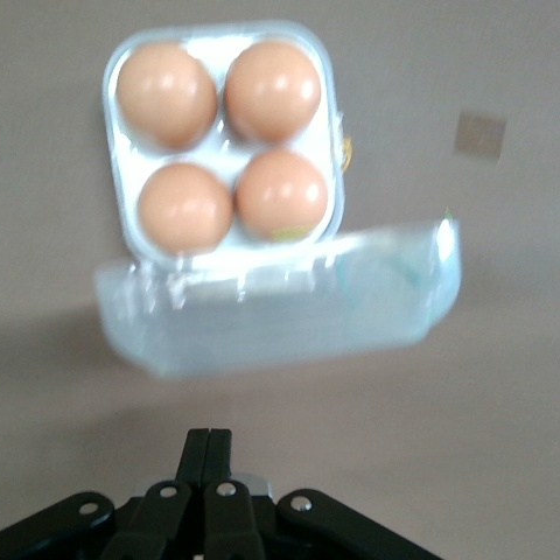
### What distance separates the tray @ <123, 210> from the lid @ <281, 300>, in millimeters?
90 millimeters

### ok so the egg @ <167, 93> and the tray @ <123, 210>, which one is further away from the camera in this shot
the tray

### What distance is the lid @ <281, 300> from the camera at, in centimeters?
23.2 centimeters

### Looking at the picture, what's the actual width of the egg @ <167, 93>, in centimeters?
4.2 centimeters

